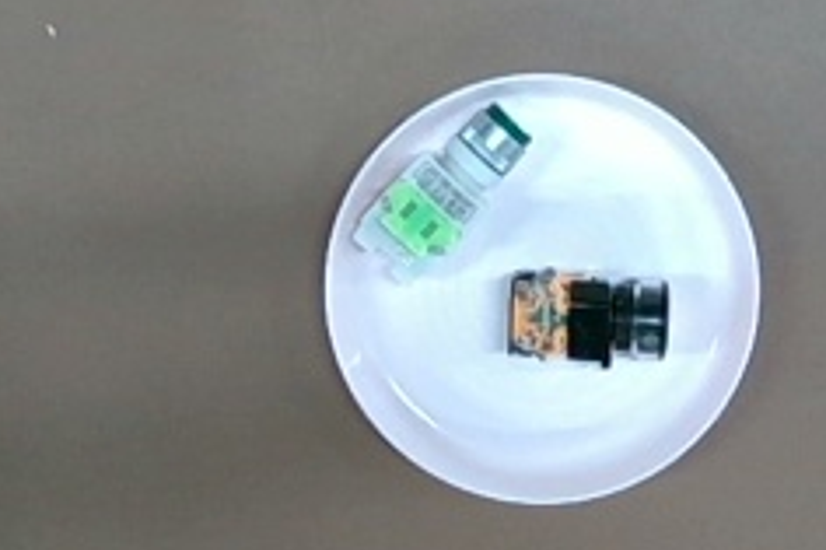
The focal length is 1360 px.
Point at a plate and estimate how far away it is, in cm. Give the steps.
Position in the image: (617, 194)
Edges: (327, 289), (757, 289)
Span in pixels = 757 - 327 = 430 px
Real span ≈ 18.5 cm
Distance = focal length · real span / span in pixels = 1360 · 18.5 / 430 = 58.5 cm
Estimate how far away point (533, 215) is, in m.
0.588
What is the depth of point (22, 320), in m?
0.607
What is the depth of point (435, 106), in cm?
57.2
